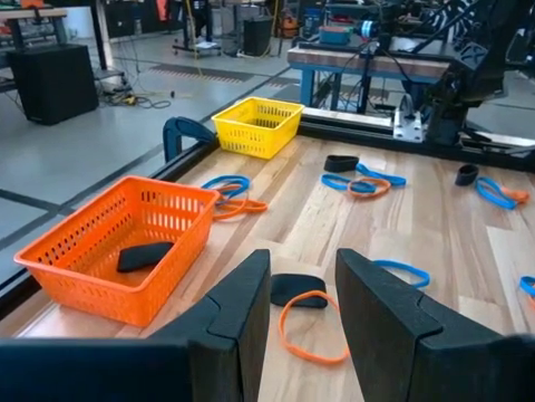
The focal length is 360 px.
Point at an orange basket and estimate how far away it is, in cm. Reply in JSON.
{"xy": [149, 211], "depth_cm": 40.1}
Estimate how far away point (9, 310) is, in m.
0.30
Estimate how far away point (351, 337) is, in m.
0.09
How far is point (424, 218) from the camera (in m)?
0.45
